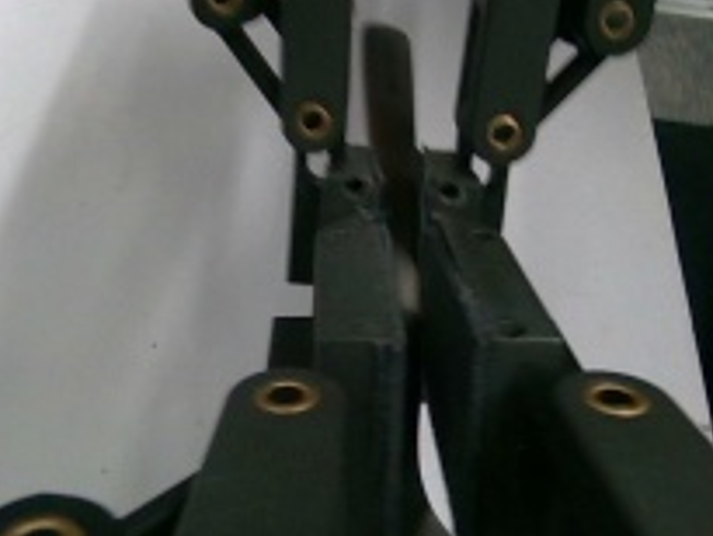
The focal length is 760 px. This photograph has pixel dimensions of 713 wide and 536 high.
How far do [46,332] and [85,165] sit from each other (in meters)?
0.050

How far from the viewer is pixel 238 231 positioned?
196mm

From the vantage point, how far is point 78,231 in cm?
19.1

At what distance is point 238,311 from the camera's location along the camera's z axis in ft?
0.604

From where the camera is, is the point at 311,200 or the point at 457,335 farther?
the point at 311,200

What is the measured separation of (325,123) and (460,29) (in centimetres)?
15.8

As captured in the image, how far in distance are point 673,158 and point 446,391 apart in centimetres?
28.7

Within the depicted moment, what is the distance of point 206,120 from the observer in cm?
21.4

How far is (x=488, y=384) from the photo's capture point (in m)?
0.076

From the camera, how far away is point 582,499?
64mm

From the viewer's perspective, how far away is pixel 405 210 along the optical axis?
12.0cm

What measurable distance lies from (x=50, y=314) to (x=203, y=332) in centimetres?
3.7

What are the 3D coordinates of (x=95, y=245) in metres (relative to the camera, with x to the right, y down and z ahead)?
(-0.066, -0.006, 0.190)

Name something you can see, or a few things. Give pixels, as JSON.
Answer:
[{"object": "dark handle", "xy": [391, 99]}]

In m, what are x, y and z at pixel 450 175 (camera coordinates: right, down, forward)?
(0.013, -0.013, 0.107)

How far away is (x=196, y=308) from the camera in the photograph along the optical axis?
0.602 ft

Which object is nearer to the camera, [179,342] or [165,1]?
[179,342]

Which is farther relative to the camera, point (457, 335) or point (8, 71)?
point (8, 71)
